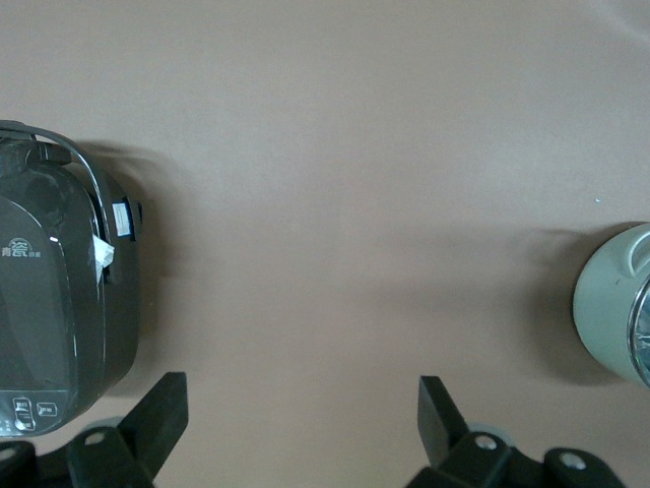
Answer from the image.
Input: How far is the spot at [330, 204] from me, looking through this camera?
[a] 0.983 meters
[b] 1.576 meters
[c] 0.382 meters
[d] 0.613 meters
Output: [d]
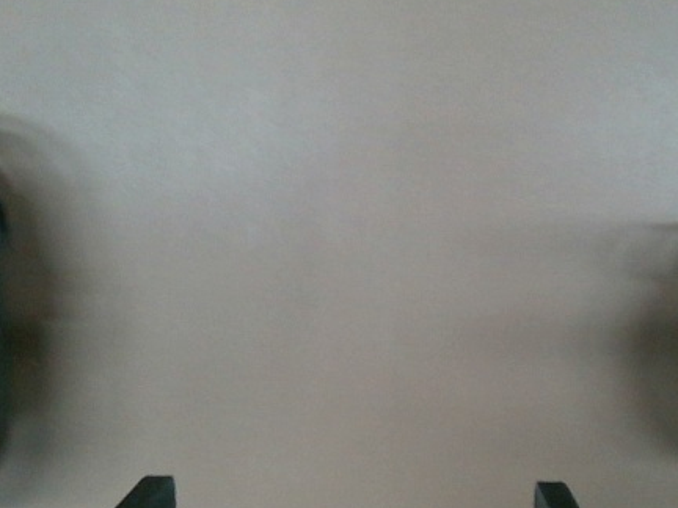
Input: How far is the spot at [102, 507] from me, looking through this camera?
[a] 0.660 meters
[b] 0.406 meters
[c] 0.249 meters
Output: [a]
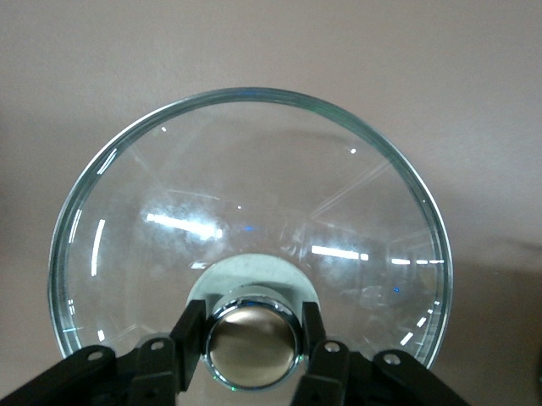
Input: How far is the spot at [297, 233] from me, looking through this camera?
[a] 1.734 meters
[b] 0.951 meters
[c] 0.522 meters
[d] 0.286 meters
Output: [d]
